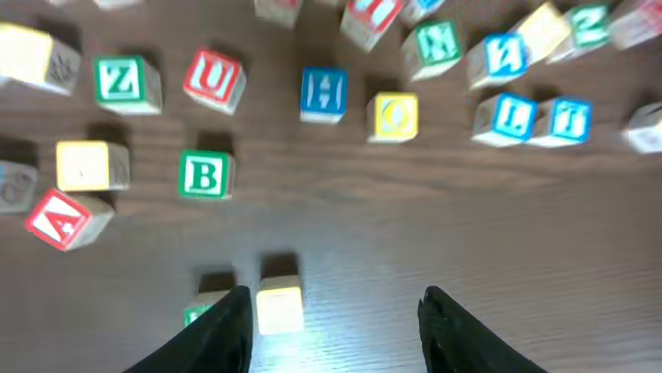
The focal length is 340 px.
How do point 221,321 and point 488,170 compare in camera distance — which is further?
point 488,170

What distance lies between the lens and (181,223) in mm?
248

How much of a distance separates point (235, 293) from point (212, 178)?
0.148m

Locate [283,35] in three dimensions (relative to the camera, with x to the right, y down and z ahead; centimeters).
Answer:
(-3.8, -11.5, 25.6)

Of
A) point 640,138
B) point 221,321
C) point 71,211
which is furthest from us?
point 640,138

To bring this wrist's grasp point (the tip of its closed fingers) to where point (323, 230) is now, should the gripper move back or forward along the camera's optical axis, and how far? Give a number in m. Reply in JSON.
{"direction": "forward", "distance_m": 0.165}

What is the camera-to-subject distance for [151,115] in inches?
9.63

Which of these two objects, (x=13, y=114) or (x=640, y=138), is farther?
(x=640, y=138)

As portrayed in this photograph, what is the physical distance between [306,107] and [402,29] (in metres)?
0.110

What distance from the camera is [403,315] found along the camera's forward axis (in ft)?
0.881

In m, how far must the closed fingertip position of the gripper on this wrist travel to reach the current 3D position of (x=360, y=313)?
0.183

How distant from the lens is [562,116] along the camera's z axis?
0.249 meters

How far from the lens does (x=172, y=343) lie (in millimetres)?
63

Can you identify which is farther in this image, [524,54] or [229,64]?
[524,54]

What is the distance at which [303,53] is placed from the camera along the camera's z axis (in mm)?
257

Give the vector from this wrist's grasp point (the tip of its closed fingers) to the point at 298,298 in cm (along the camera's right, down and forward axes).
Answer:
(-2.3, 4.1, 13.0)

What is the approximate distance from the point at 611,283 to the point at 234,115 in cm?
34.9

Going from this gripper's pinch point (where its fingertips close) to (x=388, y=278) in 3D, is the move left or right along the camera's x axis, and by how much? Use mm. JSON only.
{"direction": "right", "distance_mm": 45}

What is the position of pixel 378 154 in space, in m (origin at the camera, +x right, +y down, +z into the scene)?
(0.035, -0.025, 0.265)

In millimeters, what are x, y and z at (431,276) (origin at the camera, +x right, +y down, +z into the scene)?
(80, 72, 271)

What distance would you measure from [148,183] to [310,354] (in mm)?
178

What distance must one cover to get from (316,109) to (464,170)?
5.26 inches

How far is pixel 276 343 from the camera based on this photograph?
25.7 cm

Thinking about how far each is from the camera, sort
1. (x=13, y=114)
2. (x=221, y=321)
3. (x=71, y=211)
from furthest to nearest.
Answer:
(x=13, y=114) → (x=71, y=211) → (x=221, y=321)

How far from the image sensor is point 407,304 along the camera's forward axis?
0.269 meters

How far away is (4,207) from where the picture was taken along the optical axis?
213mm

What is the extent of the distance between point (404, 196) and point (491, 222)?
0.255 ft
